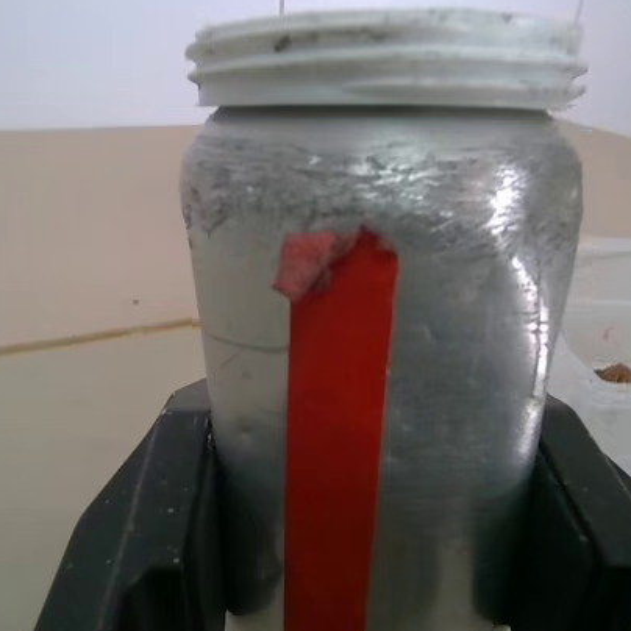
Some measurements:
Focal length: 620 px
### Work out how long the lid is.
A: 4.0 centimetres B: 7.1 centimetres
A

